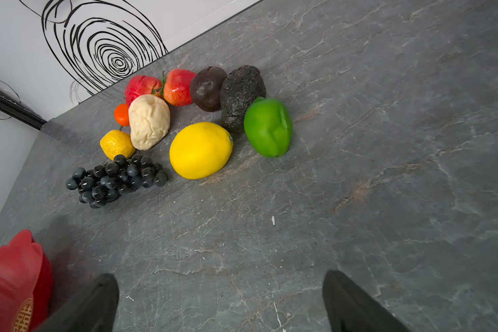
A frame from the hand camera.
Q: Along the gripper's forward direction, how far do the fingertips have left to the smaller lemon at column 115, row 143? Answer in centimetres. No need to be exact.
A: 28 centimetres.
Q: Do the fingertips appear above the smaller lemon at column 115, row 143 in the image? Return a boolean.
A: False.
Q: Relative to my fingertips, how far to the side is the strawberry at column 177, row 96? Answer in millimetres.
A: 74 millimetres left.
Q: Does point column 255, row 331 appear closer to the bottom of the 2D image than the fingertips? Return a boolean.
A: True.
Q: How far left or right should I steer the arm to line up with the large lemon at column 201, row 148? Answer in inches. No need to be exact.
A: 1 inch left.
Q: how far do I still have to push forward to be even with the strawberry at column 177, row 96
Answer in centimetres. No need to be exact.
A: 31 centimetres.
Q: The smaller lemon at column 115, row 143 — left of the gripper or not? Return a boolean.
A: True
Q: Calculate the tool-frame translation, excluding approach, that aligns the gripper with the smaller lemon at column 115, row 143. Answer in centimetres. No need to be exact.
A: The gripper should go 18 centimetres left and 6 centimetres down.
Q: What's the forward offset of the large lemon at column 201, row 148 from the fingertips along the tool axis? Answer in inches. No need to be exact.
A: 7 inches.
